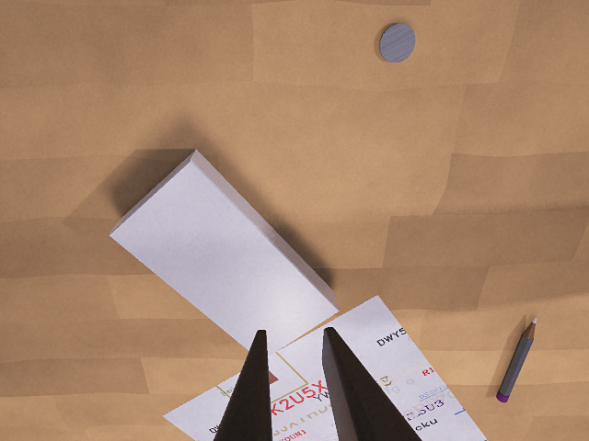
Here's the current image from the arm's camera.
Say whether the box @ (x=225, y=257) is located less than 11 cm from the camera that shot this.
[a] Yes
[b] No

b

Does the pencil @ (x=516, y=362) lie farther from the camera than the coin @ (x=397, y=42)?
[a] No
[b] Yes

b

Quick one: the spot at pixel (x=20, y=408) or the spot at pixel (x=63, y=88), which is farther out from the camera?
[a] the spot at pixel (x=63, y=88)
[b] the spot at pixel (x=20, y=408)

b

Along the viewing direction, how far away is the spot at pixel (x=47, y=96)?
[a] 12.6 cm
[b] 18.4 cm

b

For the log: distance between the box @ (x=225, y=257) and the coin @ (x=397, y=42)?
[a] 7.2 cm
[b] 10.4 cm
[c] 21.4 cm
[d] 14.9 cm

d

